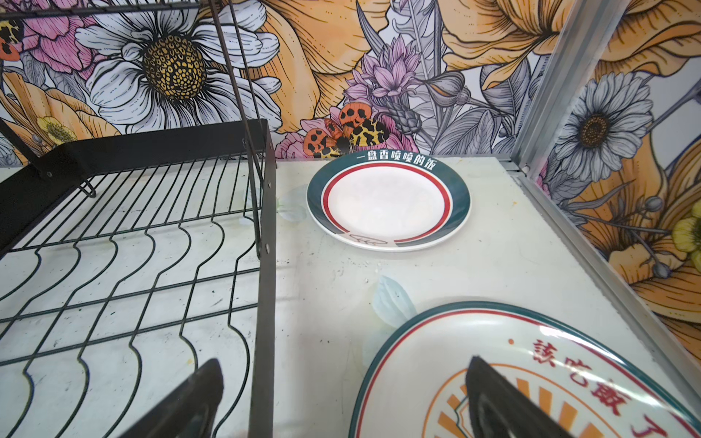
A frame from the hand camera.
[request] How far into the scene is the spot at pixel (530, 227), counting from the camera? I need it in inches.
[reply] 11.0 inches
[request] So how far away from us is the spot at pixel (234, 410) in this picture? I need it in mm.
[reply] 171 millimeters
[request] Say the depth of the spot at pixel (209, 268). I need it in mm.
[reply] 254 millimeters
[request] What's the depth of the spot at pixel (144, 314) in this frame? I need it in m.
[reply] 0.220 meters
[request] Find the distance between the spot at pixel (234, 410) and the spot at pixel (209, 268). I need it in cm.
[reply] 13.2 centimeters
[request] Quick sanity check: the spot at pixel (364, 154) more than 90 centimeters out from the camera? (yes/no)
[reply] No
